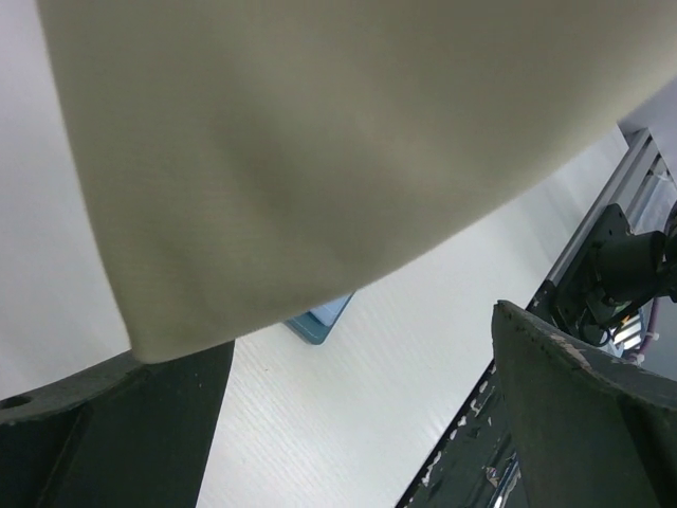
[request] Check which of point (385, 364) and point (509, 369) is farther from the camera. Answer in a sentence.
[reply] Between point (385, 364) and point (509, 369), the object deeper in the scene is point (385, 364).
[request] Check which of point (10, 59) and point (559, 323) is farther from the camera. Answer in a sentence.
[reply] Between point (10, 59) and point (559, 323), the object deeper in the scene is point (559, 323).
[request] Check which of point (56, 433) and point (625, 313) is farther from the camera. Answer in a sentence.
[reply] Between point (56, 433) and point (625, 313), the object deeper in the scene is point (625, 313).
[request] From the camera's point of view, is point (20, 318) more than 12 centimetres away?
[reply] yes
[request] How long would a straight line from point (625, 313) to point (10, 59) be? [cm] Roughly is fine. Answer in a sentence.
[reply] The direct distance between point (625, 313) and point (10, 59) works out to 51 centimetres.
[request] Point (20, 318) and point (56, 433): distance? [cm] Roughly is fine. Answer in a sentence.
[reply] The real-world distance between point (20, 318) and point (56, 433) is approximately 16 centimetres.
